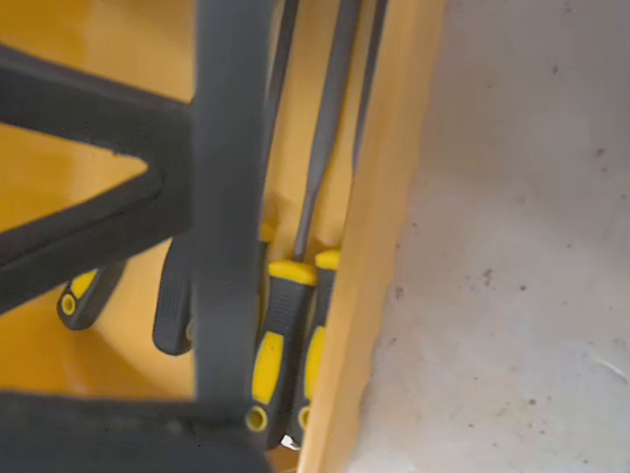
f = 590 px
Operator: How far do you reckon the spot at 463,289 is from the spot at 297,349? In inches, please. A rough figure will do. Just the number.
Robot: 2
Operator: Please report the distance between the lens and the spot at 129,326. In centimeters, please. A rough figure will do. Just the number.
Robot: 24
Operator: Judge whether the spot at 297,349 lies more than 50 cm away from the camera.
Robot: no
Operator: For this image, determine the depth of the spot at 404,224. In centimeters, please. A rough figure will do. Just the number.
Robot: 19
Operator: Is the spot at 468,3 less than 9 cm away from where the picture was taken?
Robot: no
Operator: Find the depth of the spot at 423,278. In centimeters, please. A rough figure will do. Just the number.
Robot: 19
